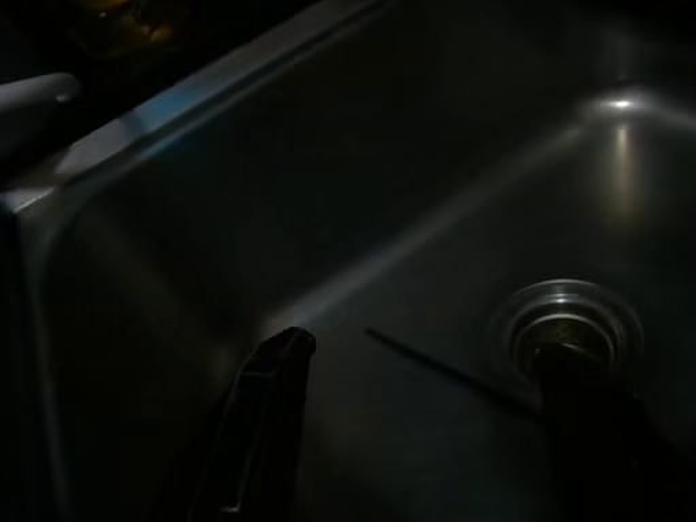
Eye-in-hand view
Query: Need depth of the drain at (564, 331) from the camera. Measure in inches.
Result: 15.5
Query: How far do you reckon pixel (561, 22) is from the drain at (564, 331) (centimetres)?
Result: 24.3
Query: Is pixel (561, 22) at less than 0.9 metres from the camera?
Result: yep
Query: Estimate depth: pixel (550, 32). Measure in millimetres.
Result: 431
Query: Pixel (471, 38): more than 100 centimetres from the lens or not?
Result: nope
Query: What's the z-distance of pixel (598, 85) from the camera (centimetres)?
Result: 47.0
